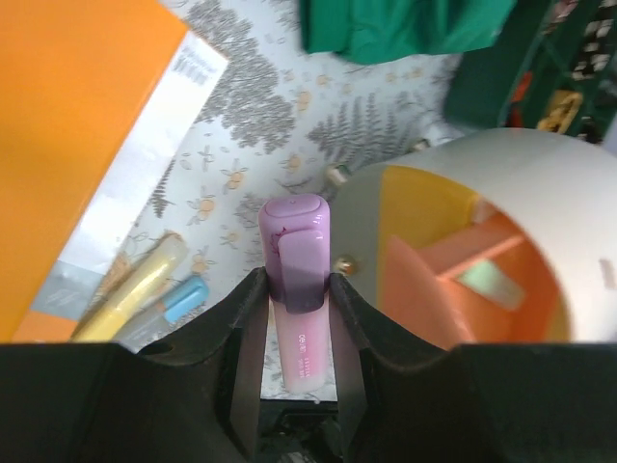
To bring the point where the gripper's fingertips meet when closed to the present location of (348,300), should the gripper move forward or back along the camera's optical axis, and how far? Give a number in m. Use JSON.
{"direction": "back", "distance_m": 0.040}

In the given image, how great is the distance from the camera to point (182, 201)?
1.041ft

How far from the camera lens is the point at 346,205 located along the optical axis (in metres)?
0.347

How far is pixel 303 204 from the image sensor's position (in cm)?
12.2

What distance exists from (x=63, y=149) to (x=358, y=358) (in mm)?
254

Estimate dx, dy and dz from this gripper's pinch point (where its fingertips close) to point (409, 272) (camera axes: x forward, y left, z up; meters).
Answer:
(0.055, -0.060, -0.002)

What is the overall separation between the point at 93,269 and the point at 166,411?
10.70 inches

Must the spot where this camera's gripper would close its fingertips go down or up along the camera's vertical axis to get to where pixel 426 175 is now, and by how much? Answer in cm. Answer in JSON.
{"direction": "up", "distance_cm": 6.1}

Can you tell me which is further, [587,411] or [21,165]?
[21,165]

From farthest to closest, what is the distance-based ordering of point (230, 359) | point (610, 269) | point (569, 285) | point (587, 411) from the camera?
point (610, 269) → point (569, 285) → point (230, 359) → point (587, 411)

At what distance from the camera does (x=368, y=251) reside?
0.338 metres

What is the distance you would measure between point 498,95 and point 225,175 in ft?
0.974

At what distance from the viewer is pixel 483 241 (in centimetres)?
23.0

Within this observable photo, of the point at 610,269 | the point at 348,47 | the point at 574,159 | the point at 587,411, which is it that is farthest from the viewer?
the point at 348,47

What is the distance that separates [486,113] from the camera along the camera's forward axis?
0.406m

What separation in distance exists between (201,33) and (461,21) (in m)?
0.216

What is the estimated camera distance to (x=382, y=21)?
0.324 metres

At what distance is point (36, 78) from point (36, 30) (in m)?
0.027

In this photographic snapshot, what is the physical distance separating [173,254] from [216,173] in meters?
0.078

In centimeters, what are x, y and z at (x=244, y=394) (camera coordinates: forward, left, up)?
(8.6, 1.3, -3.6)

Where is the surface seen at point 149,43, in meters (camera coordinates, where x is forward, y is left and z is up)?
(0.251, 0.101, 0.128)

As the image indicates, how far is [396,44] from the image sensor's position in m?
0.352

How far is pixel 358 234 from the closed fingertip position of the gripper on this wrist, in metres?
0.202

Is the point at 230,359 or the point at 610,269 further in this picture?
the point at 610,269

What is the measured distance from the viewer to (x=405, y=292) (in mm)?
210

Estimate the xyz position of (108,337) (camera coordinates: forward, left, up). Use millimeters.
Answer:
(308, 158, -84)

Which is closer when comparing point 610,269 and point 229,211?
point 610,269
